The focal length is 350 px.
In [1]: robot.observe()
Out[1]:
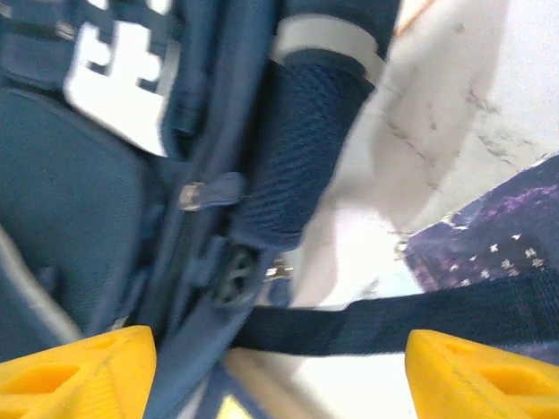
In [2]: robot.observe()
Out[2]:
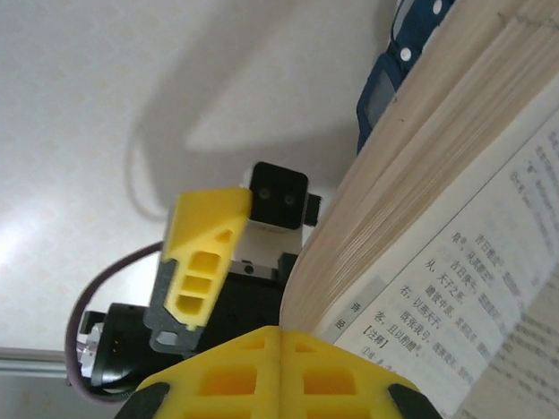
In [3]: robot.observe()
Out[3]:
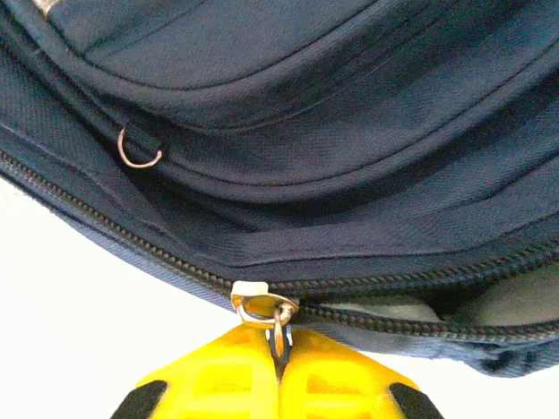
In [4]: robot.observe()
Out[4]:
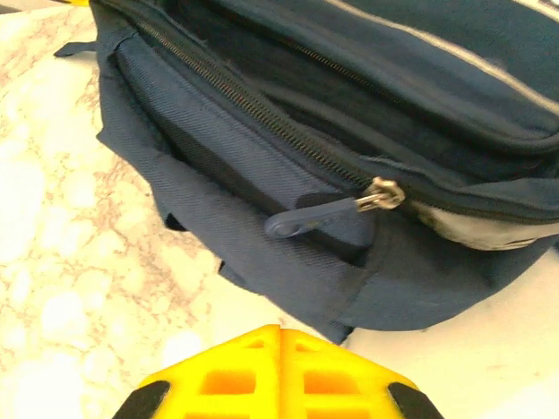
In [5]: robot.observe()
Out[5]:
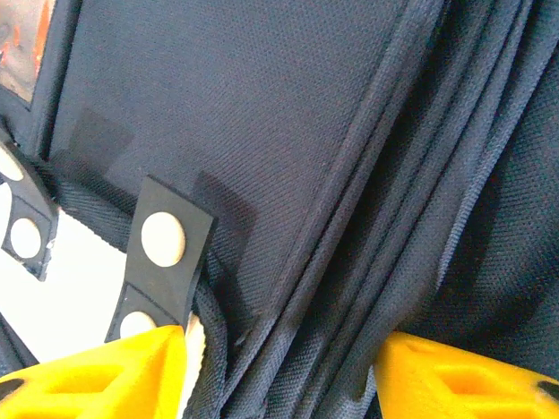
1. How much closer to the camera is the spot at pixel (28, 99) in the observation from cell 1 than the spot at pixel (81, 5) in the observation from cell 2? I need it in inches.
15.1
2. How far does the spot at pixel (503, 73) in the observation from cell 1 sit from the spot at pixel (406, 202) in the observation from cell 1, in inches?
2.6
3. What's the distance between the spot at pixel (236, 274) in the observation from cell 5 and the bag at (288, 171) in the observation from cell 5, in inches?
1.3
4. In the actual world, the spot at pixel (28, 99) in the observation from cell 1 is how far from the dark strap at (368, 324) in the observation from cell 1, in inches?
10.9
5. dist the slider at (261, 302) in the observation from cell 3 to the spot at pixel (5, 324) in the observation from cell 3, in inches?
5.6
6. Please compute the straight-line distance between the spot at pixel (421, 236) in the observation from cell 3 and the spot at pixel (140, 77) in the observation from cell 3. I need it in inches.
3.5
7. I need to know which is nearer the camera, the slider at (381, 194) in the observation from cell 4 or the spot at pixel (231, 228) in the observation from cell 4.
slider at (381, 194) in the observation from cell 4
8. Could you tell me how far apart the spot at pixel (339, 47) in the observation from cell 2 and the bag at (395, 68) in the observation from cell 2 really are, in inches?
11.0
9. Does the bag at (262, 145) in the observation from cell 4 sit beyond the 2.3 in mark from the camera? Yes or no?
Yes.
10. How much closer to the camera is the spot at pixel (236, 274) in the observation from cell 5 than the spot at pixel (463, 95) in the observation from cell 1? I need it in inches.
2.1
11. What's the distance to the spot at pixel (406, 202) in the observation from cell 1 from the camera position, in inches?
6.4
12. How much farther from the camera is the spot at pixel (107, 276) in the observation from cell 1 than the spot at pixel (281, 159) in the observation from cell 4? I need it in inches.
2.4
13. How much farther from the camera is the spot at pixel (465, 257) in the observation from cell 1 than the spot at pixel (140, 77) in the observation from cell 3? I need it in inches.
1.3
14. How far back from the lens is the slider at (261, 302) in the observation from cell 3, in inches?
3.3
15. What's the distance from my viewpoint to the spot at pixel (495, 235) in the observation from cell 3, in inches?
3.3
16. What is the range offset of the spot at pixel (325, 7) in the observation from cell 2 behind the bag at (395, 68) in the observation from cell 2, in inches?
8.6
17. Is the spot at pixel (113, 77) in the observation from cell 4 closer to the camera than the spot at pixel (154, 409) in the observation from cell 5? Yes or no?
No.
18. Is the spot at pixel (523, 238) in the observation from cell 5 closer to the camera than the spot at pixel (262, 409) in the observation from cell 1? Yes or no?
Yes.
